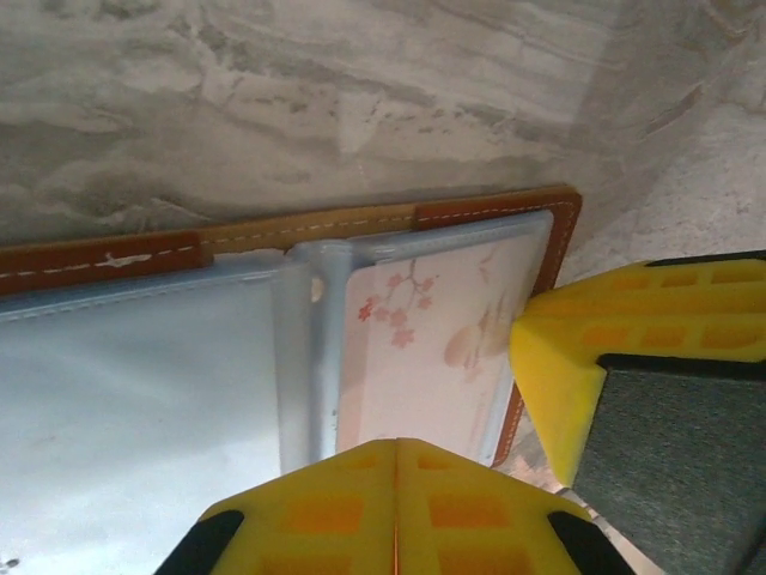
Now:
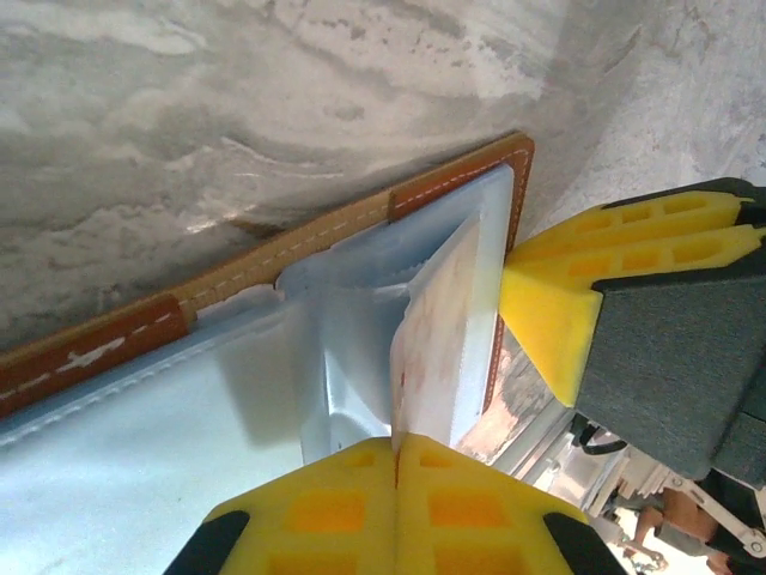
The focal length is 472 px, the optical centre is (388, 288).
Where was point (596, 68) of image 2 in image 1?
[633, 130]
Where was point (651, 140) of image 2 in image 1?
[733, 203]
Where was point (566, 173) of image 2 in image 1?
[596, 235]
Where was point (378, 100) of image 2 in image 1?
[327, 165]
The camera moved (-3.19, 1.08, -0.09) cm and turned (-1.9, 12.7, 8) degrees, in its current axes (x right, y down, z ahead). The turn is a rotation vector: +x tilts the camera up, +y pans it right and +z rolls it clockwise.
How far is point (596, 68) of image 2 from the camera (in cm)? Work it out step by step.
In image 1: (633, 130)
Lens distortion: small
Corrected for the turn = (633, 130) rotated by (1.9, -12.7, -8) degrees = (492, 102)
Shift in x = 492 - 596 = -104 px
Pixels from centre = 492 - 388 = 104 px
Depth = (focal length · move right - pixels from centre · move ahead) / shift = (472 · (-3.19) - 104 · (-0.09)) / (-104) = (-1505.68 - (-9.36)) / (-104) = -1496.32 / (-104) = 14.4 cm
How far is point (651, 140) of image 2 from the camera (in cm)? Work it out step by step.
In image 1: (733, 203)
Lens distortion: small
Corrected for the turn = (733, 203) rotated by (1.9, -12.7, -8) degrees = (581, 162)
Shift in x = 581 - 651 = -70 px
Pixels from centre = 581 - 388 = 193 px
Depth = (focal length · move right - pixels from centre · move ahead) / shift = (472 · (-3.19) - 193 · (-0.09)) / (-70) = (-1505.68 - (-17.37)) / (-70) = -1488.31 / (-70) = 21.3 cm
